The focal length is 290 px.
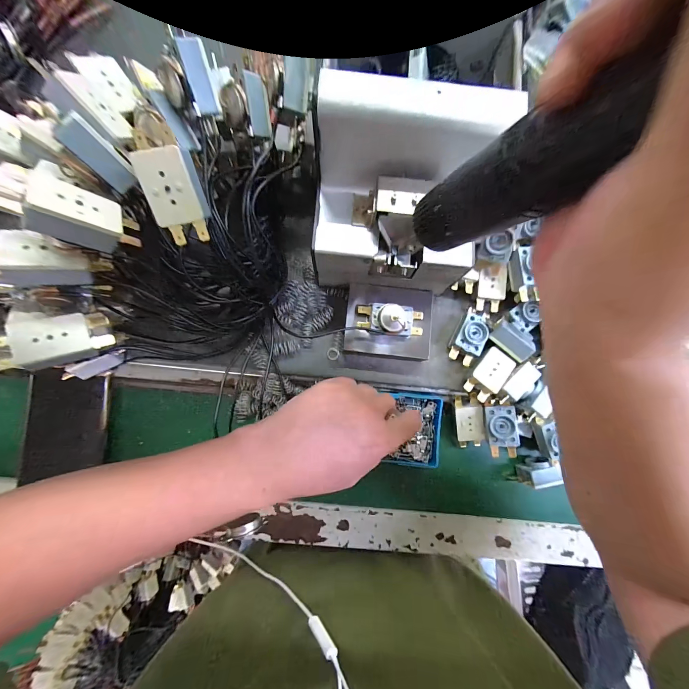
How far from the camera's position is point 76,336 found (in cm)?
19.4

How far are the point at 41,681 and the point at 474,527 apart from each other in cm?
82.0

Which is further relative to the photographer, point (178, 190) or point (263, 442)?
point (263, 442)

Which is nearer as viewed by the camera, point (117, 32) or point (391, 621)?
point (391, 621)

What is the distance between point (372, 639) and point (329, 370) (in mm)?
228

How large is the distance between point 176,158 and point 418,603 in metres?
0.392

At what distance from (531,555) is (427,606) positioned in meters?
0.126

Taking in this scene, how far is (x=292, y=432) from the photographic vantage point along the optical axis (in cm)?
20.7

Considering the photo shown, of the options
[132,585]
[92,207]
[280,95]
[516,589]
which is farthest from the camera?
[132,585]

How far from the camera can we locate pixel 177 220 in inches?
7.04

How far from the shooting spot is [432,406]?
1.001 ft

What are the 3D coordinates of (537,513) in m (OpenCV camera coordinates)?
(0.197, 0.172, 0.298)

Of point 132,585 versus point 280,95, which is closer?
point 280,95

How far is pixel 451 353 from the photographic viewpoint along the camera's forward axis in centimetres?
28.8

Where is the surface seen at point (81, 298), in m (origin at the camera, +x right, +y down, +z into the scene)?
(-0.183, -0.032, 0.204)

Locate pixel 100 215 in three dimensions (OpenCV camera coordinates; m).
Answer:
(-0.139, -0.073, 0.167)

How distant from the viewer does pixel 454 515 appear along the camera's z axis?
12.19 inches

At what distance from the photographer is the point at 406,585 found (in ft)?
0.939

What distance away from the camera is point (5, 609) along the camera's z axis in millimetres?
139

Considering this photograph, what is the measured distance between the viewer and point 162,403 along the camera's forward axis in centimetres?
31.2

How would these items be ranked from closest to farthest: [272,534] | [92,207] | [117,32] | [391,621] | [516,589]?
[92,207]
[391,621]
[272,534]
[117,32]
[516,589]

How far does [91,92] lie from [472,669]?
1.556 ft

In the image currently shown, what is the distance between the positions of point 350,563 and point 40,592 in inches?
10.10
